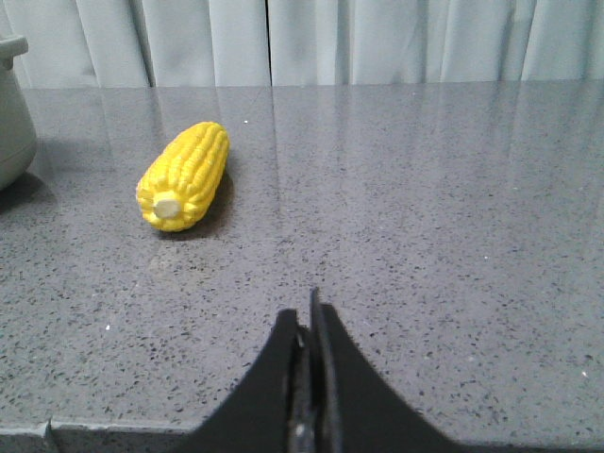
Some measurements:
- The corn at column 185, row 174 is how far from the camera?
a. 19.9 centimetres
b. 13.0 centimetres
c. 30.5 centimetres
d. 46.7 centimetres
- c. 30.5 centimetres
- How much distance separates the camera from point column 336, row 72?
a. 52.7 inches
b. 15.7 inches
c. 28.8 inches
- c. 28.8 inches
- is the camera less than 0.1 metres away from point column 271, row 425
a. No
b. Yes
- b. Yes
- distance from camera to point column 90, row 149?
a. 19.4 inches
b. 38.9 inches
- a. 19.4 inches
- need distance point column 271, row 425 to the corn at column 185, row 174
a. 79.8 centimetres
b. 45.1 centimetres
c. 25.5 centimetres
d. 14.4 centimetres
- c. 25.5 centimetres
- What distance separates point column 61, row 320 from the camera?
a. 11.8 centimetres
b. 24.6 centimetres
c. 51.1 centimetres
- b. 24.6 centimetres
